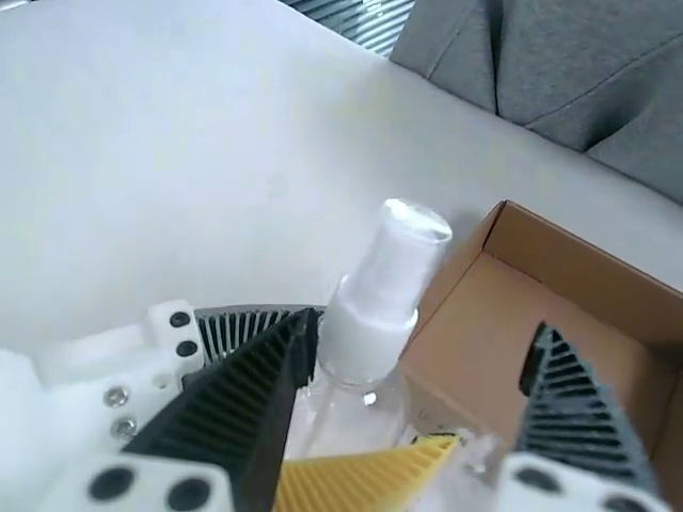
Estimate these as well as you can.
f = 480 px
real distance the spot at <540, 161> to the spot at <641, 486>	40.2 cm
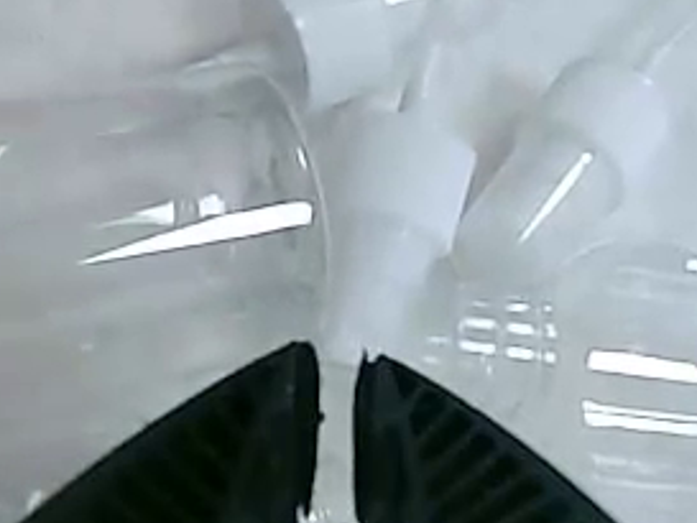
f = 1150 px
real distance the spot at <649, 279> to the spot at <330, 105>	6.7 cm
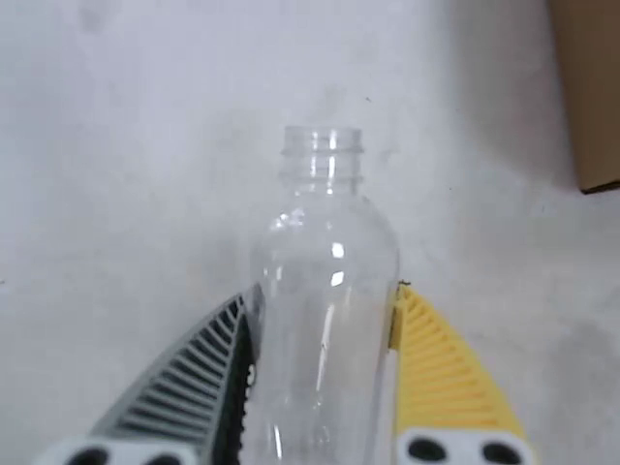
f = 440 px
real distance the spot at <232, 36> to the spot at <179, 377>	12.2 cm
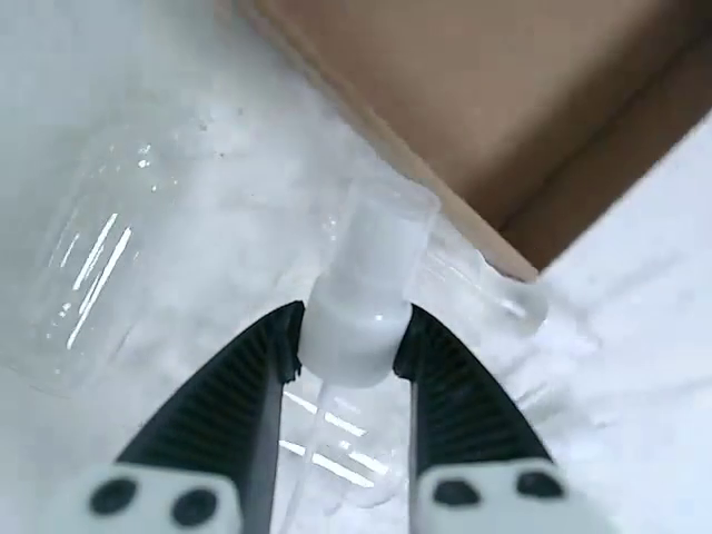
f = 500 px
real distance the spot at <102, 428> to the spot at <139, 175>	12.5 cm
